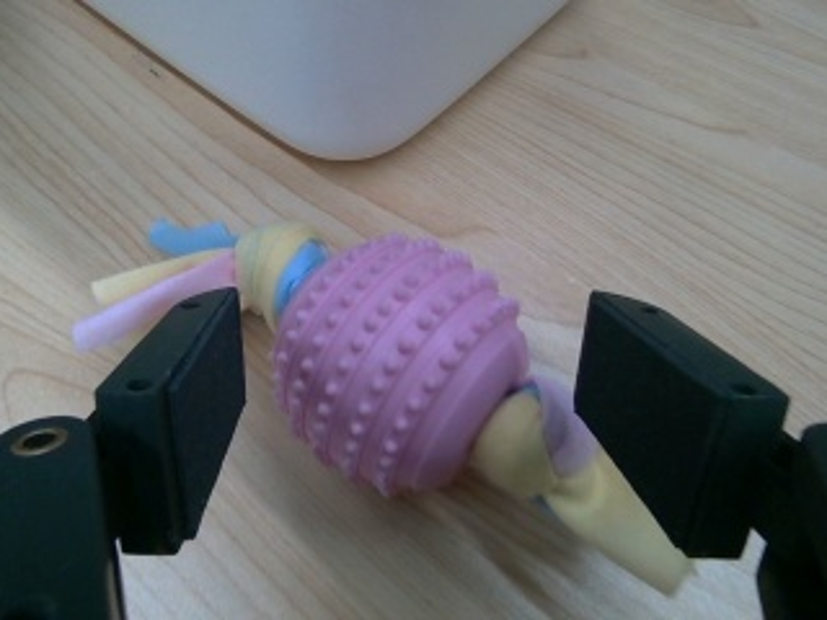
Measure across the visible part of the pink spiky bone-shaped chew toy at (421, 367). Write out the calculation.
Physical size ≈ 4.8 cm
Edges: (366, 481), (470, 268)
Size in pixels = √((470 - 366)² + (481 - 268)²) = 237 px
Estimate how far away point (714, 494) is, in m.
0.069
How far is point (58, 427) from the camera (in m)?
0.067
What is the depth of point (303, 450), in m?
0.151
